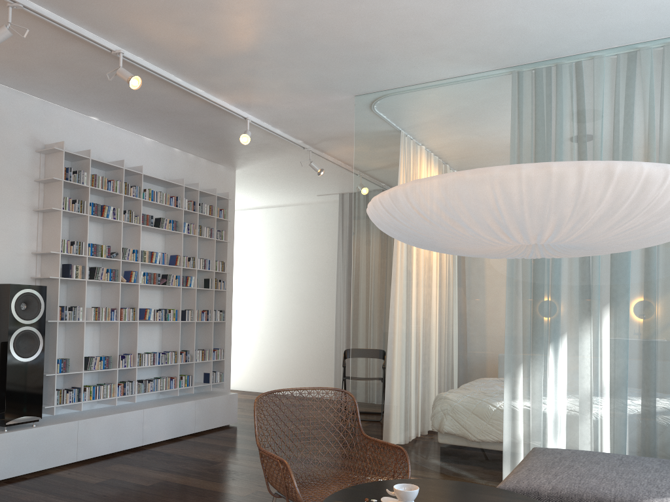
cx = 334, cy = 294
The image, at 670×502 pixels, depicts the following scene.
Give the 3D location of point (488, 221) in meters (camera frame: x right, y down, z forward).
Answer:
(0.55, -0.26, 2.06)

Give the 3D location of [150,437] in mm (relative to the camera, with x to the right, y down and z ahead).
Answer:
(-1587, 1234, 4985)

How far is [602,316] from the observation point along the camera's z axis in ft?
11.3

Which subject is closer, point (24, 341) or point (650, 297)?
point (650, 297)

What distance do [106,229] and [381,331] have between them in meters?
2.58

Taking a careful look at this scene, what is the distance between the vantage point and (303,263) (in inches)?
328

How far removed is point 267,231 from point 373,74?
4.94 metres

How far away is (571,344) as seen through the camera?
351cm

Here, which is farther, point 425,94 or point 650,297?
point 425,94

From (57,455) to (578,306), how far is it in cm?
372

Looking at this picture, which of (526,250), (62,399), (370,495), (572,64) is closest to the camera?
(370,495)

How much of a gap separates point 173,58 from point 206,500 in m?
2.81

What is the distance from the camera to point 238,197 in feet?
26.6

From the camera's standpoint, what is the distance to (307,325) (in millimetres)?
8252

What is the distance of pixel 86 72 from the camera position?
156 inches

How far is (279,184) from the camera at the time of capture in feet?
23.7

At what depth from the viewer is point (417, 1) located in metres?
3.00

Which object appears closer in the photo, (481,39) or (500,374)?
(481,39)

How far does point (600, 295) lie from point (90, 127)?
4.16 meters

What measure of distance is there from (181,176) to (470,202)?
174 inches

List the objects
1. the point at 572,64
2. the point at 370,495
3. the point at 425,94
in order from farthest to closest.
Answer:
1. the point at 425,94
2. the point at 572,64
3. the point at 370,495

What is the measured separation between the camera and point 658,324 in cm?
329

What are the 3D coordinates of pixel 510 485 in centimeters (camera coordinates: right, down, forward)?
(78, 85, 258)
